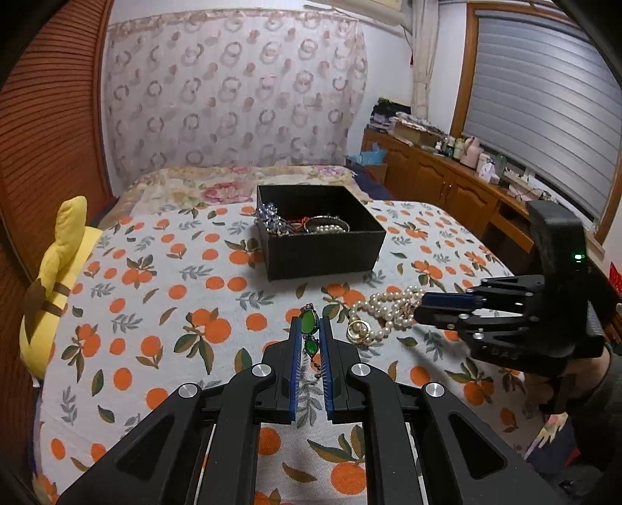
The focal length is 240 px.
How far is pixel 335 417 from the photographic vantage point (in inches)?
2.65

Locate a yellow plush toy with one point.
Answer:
(55, 288)

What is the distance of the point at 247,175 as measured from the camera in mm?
1250

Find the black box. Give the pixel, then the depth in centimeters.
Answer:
(323,255), 24.7 centimeters

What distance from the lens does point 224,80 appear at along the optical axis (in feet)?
4.654

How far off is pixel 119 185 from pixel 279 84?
66.42 inches

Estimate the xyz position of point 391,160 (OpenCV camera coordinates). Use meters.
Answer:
(0.691, -0.892, 1.837)

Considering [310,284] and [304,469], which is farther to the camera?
[310,284]

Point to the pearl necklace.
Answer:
[389,311]

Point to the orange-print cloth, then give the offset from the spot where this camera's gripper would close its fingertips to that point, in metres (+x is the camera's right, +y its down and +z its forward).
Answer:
(156,311), offset (-0.152, 0.012, 0.066)

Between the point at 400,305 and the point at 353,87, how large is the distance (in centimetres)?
227.0

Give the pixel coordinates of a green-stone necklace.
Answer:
[310, 324]

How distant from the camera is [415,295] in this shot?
0.807 feet

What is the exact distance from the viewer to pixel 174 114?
1434 millimetres

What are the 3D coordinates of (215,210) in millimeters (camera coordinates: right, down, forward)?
(-153, -87, 358)

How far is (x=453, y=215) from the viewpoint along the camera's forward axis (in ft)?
4.485

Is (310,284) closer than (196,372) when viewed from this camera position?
No

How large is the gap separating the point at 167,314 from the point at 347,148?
2392 mm

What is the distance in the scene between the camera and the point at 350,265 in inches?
10.62

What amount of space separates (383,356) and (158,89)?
2226mm

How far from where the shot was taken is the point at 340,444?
0.134 metres

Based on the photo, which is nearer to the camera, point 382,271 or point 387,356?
point 387,356
